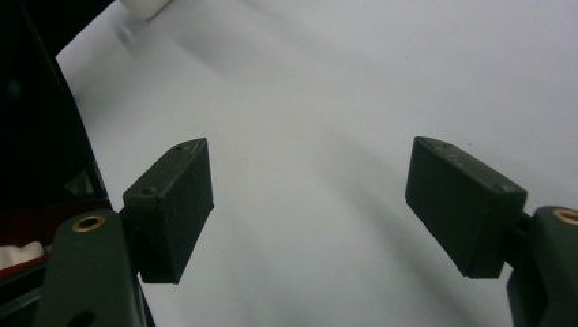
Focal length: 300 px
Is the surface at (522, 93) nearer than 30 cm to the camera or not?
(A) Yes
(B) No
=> (A) Yes
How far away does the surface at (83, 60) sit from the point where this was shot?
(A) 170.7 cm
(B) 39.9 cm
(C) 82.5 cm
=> (B) 39.9 cm
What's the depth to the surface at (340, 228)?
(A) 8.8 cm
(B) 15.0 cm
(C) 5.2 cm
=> (B) 15.0 cm
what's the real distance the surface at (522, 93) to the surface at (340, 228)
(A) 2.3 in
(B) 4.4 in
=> (B) 4.4 in
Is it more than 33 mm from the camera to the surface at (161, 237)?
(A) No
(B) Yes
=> (B) Yes
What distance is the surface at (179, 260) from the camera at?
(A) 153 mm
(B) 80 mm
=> (B) 80 mm
